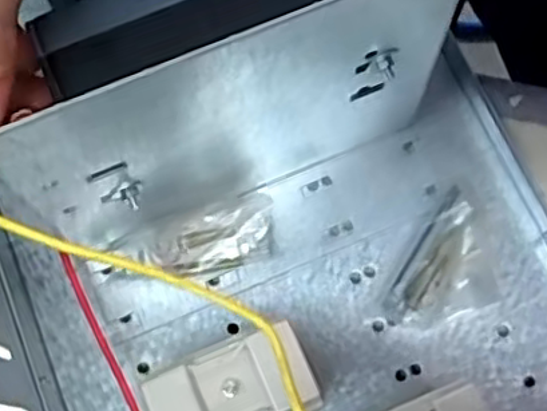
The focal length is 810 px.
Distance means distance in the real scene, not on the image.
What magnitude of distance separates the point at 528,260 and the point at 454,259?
0.037 metres

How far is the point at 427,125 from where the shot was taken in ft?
1.336

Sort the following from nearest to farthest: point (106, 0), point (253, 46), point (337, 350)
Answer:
point (253, 46), point (106, 0), point (337, 350)

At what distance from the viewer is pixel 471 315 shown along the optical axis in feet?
1.241

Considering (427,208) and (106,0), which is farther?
(427,208)

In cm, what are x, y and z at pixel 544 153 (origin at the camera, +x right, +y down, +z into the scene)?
(13.8, -2.7, 41.1)

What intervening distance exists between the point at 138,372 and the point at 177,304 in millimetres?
36

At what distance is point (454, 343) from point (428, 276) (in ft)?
0.108

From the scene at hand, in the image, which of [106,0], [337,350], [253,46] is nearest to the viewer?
[253,46]

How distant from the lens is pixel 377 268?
1.269 ft

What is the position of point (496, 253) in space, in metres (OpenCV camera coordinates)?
(0.107, 0.023, 0.387)

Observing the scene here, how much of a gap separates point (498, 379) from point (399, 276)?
6.5 cm

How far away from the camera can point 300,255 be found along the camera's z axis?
0.387 meters

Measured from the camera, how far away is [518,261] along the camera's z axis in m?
0.386

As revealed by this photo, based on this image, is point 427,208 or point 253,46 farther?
point 427,208

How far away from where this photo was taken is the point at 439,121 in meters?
0.409

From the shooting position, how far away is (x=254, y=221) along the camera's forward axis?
37.8 centimetres

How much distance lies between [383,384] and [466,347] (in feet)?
0.140

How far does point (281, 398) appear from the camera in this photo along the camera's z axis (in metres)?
0.294

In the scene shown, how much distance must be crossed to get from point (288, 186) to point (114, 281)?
0.095m

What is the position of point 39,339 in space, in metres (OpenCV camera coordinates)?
(-0.109, 0.062, 0.377)

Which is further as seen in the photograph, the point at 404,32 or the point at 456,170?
the point at 456,170

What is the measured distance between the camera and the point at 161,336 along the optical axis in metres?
0.377
